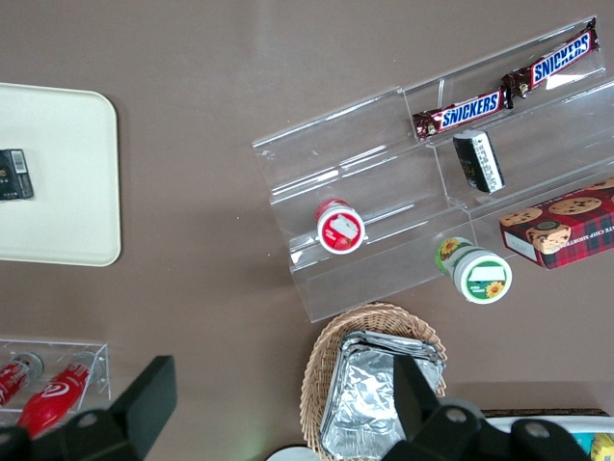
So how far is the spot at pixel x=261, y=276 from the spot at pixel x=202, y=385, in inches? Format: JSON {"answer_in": 8.7}
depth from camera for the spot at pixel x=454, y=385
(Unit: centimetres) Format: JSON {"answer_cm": 65.5}
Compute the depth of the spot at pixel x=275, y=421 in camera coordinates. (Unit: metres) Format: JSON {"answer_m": 0.666}
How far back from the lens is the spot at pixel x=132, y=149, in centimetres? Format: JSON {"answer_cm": 55.5}
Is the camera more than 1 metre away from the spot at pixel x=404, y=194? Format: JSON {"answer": false}
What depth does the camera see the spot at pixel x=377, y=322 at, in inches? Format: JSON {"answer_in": 24.0}
